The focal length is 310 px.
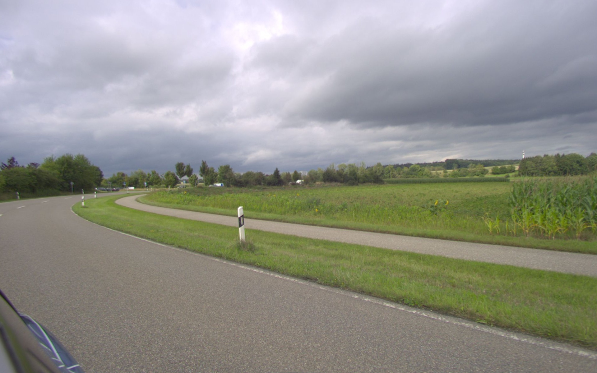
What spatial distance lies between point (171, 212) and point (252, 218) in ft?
37.1

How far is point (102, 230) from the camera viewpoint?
13.1 m

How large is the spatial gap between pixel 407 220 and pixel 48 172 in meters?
75.6

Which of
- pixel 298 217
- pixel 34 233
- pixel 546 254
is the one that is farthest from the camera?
pixel 298 217

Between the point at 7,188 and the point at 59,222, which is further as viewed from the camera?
the point at 7,188

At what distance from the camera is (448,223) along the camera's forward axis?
36.3ft

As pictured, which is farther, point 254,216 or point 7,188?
point 7,188

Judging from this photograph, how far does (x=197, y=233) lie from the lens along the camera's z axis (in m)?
11.7

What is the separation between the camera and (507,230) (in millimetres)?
9829

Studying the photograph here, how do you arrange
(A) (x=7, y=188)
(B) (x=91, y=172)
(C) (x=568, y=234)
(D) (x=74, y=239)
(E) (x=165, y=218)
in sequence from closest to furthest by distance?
1. (C) (x=568, y=234)
2. (D) (x=74, y=239)
3. (E) (x=165, y=218)
4. (A) (x=7, y=188)
5. (B) (x=91, y=172)

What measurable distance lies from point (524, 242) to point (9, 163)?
94366 millimetres

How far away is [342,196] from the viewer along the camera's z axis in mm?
47431

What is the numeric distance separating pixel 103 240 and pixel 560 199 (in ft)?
50.9

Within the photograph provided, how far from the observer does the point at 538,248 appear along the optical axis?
7807mm

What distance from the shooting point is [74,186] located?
231 ft

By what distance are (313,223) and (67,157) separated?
7946 cm

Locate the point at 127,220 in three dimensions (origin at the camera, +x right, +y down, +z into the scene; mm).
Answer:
(-9315, 1925, 17409)

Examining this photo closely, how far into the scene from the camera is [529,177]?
1341 cm

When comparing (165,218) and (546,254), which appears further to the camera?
(165,218)

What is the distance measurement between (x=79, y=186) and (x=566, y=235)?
84963 mm

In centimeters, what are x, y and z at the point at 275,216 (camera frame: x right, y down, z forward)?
(-99, 160, 1657)

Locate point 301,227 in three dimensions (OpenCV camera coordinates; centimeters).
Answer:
(33, 177, 1341)

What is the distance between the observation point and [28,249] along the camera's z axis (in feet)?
29.0
